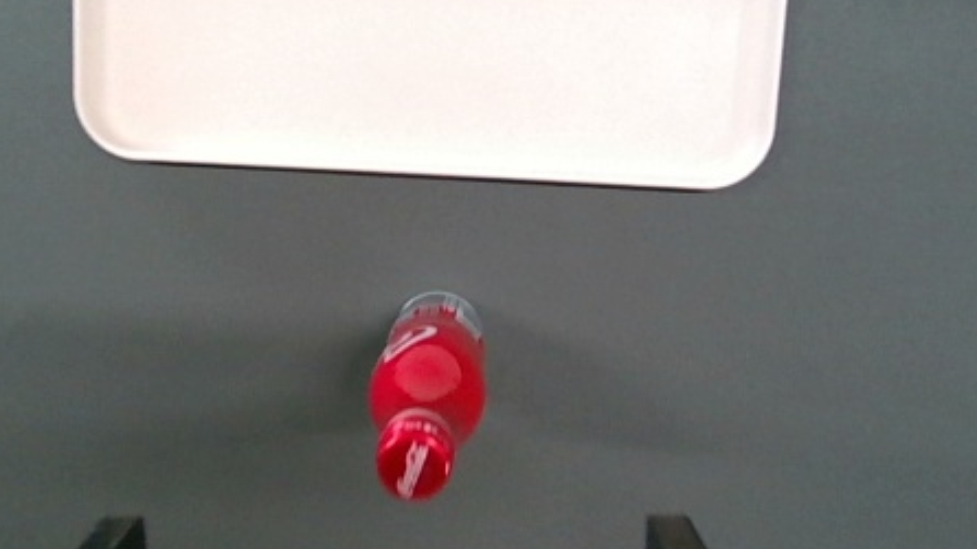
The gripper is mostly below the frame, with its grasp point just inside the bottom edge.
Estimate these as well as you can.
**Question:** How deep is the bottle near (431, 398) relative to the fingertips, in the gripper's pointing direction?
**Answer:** 0.176 meters from the fingertips.

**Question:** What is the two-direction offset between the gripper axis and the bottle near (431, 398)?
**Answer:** It's 0.005 meters to the right and 0.031 meters down in the gripper's frame.

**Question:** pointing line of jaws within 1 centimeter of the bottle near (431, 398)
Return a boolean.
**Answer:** false

